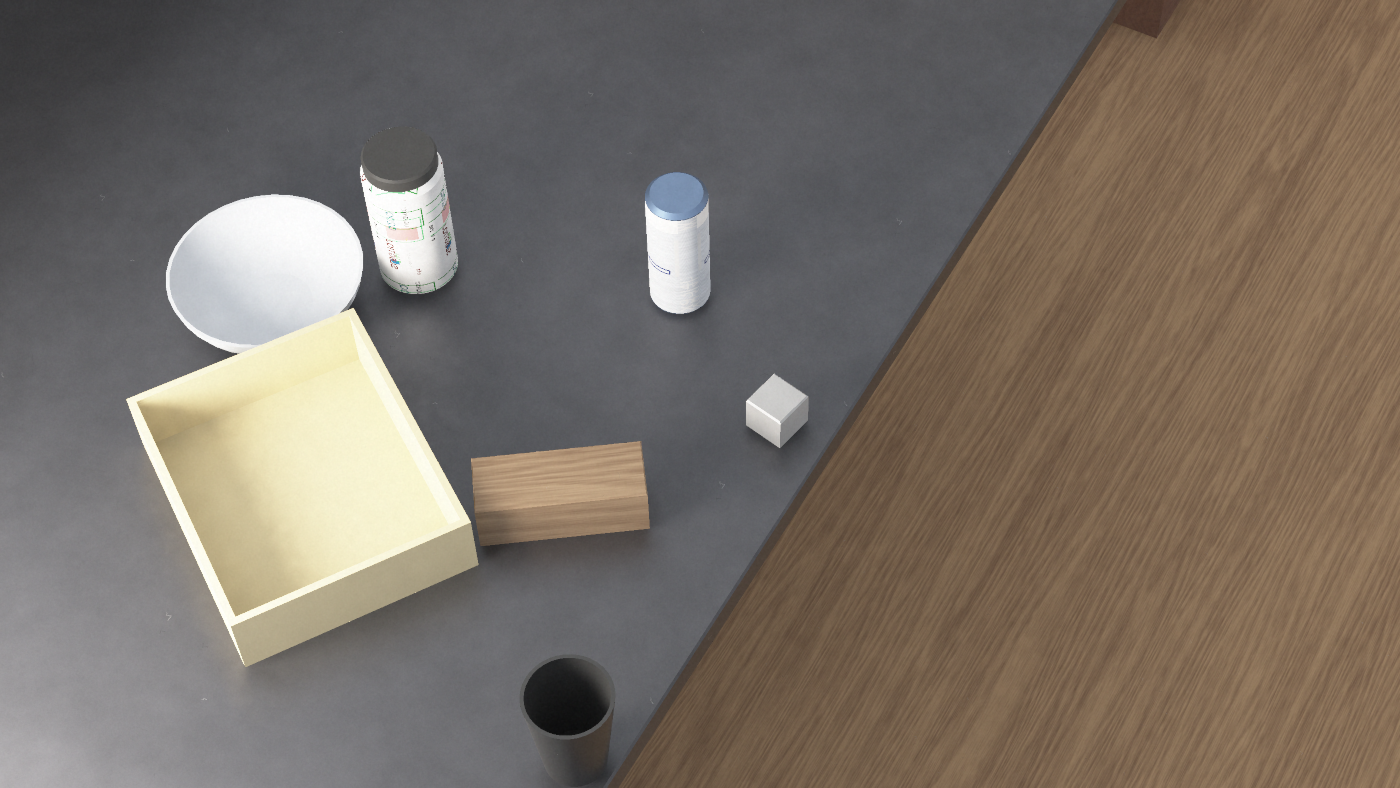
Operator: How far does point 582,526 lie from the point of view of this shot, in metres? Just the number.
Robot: 1.85
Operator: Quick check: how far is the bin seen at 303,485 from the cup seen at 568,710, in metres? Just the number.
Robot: 0.32
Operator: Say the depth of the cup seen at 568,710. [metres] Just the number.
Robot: 1.74
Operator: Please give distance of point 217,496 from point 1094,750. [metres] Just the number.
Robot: 1.01
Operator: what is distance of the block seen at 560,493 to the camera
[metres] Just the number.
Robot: 1.83
